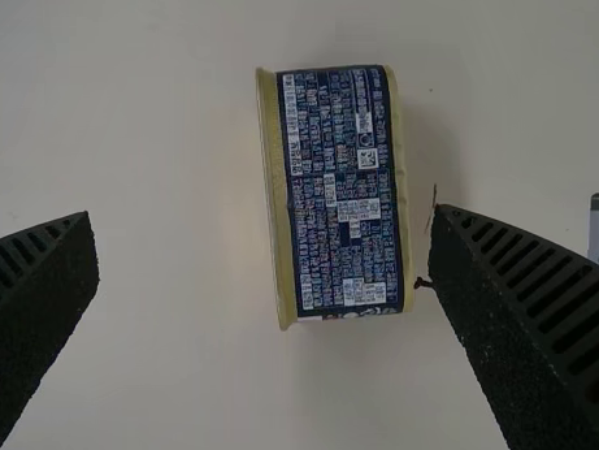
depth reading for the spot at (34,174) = 9.9 inches
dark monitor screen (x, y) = no dark monitor screen in view
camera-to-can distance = 7.3 inches
